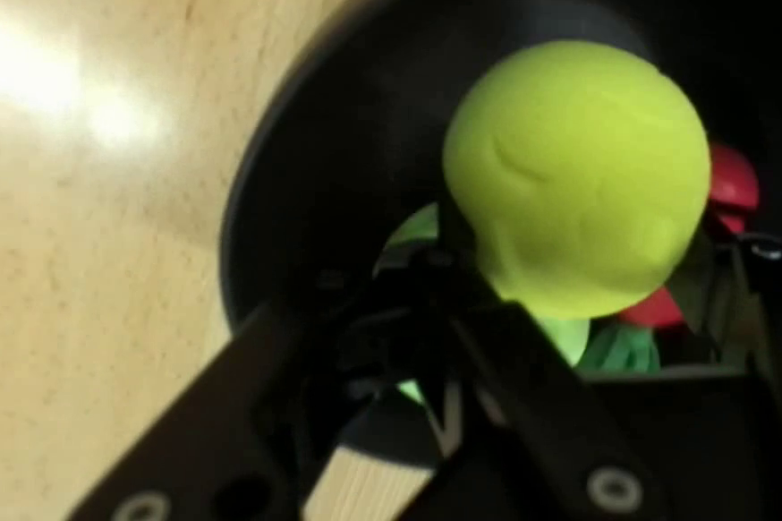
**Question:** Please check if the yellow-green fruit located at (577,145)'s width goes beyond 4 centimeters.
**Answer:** yes

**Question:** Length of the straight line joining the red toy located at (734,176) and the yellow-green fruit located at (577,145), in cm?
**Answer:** 8.2 centimeters

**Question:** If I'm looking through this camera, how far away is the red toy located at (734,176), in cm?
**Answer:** 19.3 centimeters

